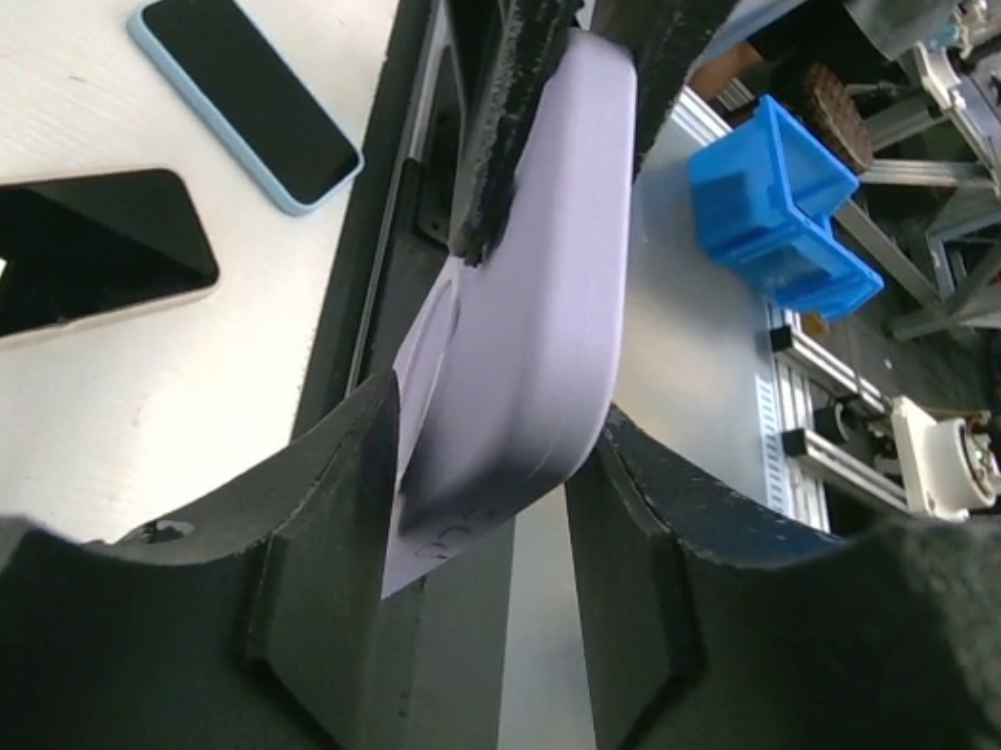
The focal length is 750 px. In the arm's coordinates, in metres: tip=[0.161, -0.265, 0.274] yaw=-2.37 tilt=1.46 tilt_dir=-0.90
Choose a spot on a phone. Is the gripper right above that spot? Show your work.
Phone: pixel (196, 31)
Where the gripper would land: (56, 571)
Gap right in the picture ≈ -0.013 m, after correcting for the viewing angle (in raw pixels, the point is right of the landing spot)
Gap up in the picture ≈ 0.303 m
Picture right, in the arm's axes = (cos(yaw), sin(yaw)) = (cos(-2.37), sin(-2.37)) = (-0.717, -0.697)
Picture up, in the arm's axes = (-sin(yaw), cos(yaw)) = (0.697, -0.717)
Move = gap right * picture right + gap up * picture up = -0.013 * (-0.717, -0.697) + 0.303 * (0.697, -0.717) = (0.221, -0.208) m
Goal = tip + move = (0.161, -0.265) + (0.221, -0.208) = (0.382, -0.473) m
Length of the move = sqrt(0.221^2 + (-0.208)^2) = 0.303 m
Lined up (within 0.02 m)? 0.303 >= 0.02, so no
